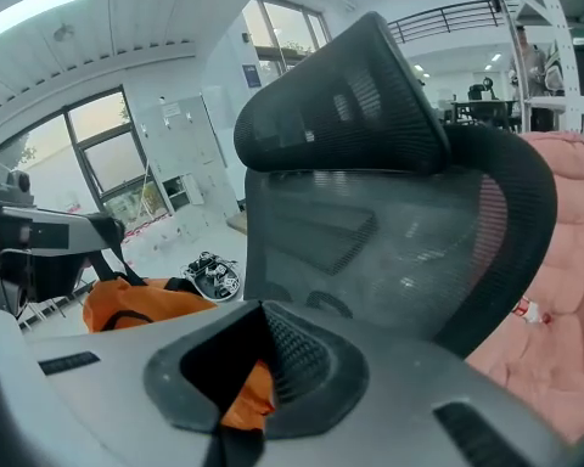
The camera's distance to the spot at (220, 204) comes out to 2.49 m.
Measured from the camera, the spot at (282, 245) is 0.40 m away.
In the depth comparison of the spot at (264, 253) and the spot at (337, 235), the closer one is the spot at (337, 235).
